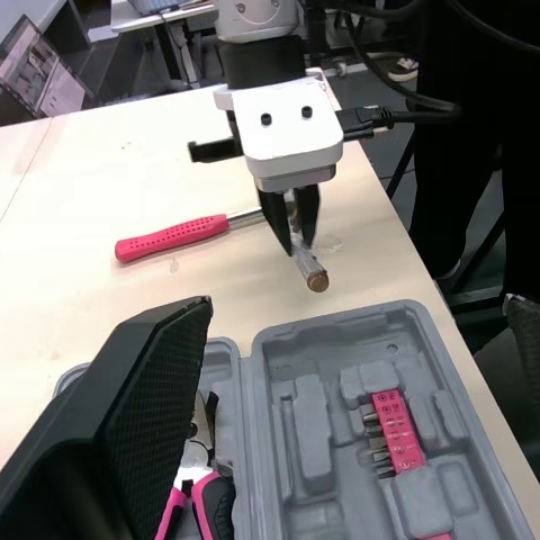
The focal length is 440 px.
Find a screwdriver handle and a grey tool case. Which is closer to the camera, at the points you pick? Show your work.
Screwdriver handle: pixel (199, 230), depth ≈ 39.3 cm
Grey tool case: pixel (293, 438), depth ≈ 24.2 cm
Comparison: 24.2 < 39.3
Answer: grey tool case
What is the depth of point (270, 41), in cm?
24.0
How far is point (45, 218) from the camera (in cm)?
46.6
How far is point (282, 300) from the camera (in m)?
0.34
